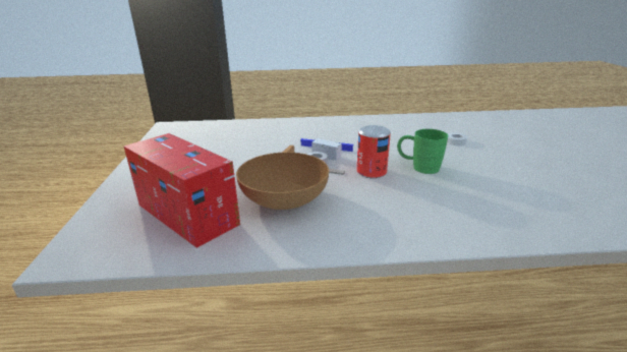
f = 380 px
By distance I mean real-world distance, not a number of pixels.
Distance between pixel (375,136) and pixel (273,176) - 248 millimetres
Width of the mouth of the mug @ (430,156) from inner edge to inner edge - 73 millimetres
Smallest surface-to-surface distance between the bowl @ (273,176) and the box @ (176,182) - 32 millimetres
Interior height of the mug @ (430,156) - 82 millimetres
